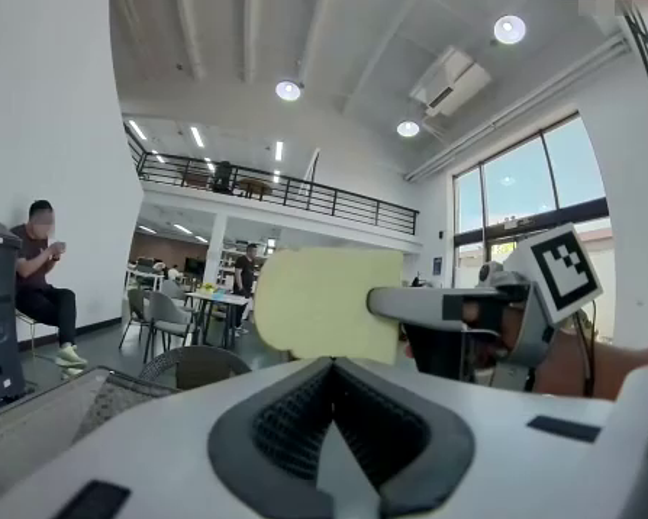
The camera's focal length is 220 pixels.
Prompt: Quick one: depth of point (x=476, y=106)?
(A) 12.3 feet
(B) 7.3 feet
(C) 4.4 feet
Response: A

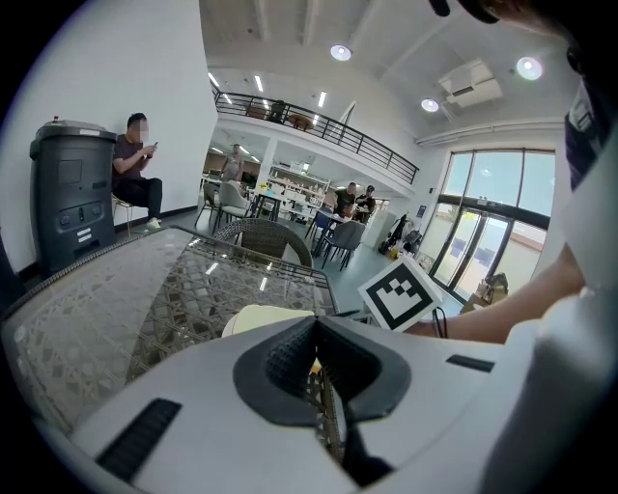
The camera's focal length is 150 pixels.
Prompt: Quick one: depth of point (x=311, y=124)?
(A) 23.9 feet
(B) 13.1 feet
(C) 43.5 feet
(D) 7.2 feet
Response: B

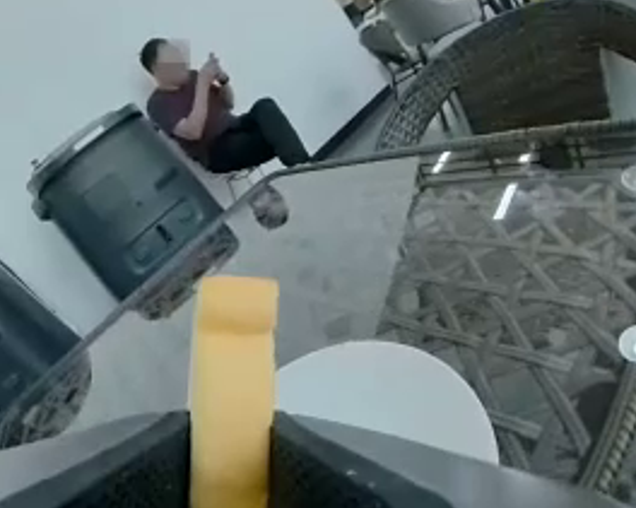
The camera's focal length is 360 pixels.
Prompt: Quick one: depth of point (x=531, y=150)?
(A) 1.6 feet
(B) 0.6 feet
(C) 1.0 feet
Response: C

